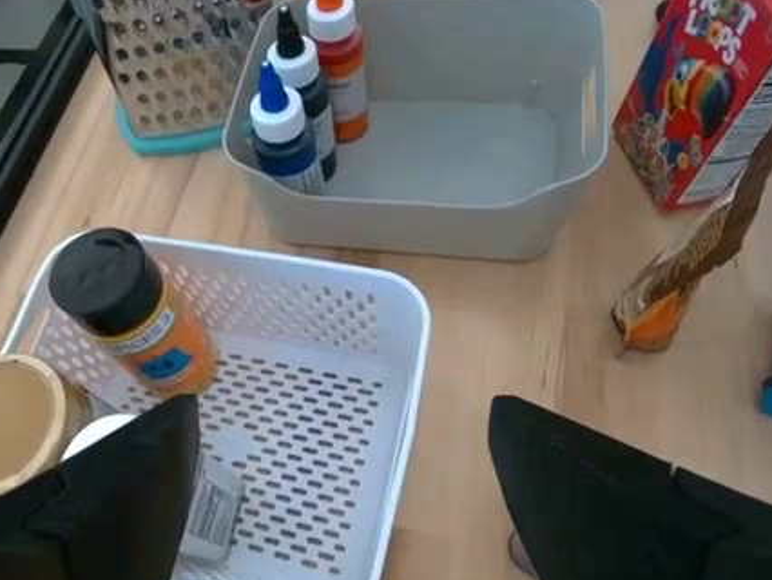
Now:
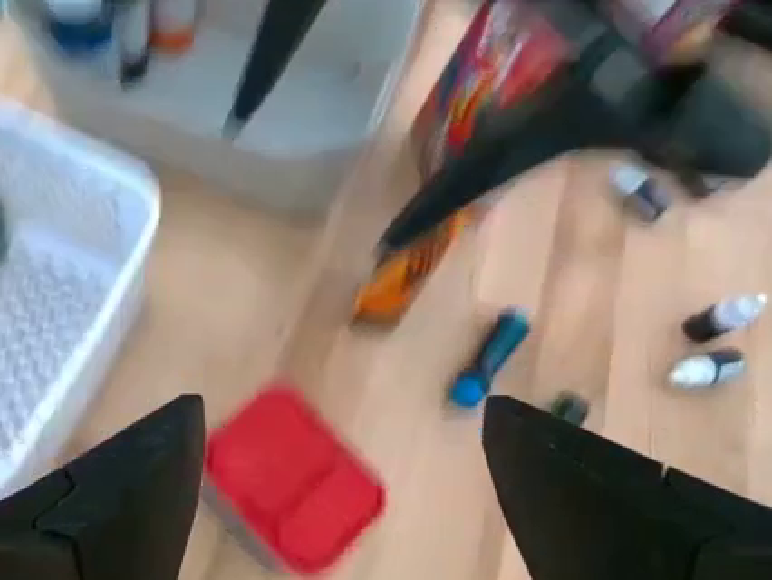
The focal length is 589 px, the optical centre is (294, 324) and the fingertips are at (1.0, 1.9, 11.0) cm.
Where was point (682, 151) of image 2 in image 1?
out of view
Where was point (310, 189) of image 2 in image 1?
[539, 230]
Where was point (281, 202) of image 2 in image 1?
[508, 248]
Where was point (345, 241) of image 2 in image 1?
[581, 271]
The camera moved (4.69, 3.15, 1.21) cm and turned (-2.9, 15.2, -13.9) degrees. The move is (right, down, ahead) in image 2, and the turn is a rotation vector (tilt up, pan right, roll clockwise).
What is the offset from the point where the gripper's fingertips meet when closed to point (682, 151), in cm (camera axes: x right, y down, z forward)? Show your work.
Same point in image 1: out of view, so can't triangulate
Depth ~ 16.1 cm
Right of the camera = (x - centre x) * depth / focal length = (682 - 294) * 16.1 / 589 = 10.6 cm
Down from the camera = (y - centre y) * depth / focal length = (151 - 324) * 16.1 / 589 = -4.7 cm
Offset = (right, down, depth) - fingertips = (10.6, -4.7, 16.1) - (1.0, 1.9, 11.0) = (9.6, -6.6, 5.1) cm
If I closed now, would that point be between the fingertips? no
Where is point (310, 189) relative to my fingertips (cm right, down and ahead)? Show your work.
Same point in image 1: (539, 230)
Lens distortion: small
Without the rotation = (539, 230) rotated by (2.9, -15.2, 13.9) degrees = (390, 247)
Shift in x = 390 - 310 = 80 px
Pixels from centre = 390 - 294 = 96 px
Depth = (focal length * move right - pixels from centre * move ahead) / shift = (589 * 4.69 - 96 * 1.21) / 80 = (2762.41 - 116.16) / 80 = 2646.25 / 80 = 33.1 cm
Right of the camera = (x - centre x) * depth / focal length = (310 - 294) * 33.1 / 589 = 0.9 cm
Down from the camera = (y - centre y) * depth / focal length = (189 - 324) * 33.1 / 589 = -7.6 cm
Offset = (right, down, depth) - fingertips = (0.9, -7.6, 33.1) - (1.0, 1.9, 11.0) = (-0.1, -9.5, 22.1) cm
If I closed now, would that point be between the fingertips? no
